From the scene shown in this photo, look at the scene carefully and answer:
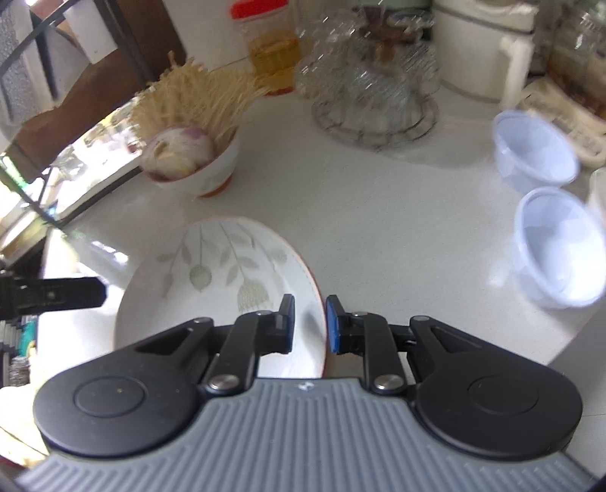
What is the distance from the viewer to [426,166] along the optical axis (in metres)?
0.28

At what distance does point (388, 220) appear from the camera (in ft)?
0.84

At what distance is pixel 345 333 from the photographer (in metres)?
0.09

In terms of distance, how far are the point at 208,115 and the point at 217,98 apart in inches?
0.87

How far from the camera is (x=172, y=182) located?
249 mm

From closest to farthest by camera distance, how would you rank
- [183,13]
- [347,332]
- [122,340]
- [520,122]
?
[347,332] → [122,340] → [520,122] → [183,13]

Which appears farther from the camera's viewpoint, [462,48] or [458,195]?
[462,48]

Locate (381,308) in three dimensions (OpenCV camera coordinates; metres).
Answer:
(0.061, 0.062, 0.216)

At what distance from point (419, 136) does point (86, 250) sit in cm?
48.3

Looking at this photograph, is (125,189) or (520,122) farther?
(125,189)

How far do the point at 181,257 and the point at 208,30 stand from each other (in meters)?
0.40

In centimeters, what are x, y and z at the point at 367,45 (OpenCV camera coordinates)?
(5.9, -17.9, 22.0)

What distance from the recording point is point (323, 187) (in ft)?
0.96

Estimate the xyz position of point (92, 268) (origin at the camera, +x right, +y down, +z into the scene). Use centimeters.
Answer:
(-29.0, 4.9, 29.6)

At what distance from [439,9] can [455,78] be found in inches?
4.52

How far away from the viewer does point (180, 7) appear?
1.014 ft

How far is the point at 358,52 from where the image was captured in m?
0.23

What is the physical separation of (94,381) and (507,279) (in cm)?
28.1

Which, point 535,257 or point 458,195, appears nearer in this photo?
point 535,257

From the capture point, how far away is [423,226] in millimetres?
248

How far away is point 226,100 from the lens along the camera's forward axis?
26.1cm

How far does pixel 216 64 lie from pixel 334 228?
1.279 feet

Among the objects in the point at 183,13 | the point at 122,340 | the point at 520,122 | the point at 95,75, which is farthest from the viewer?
the point at 183,13
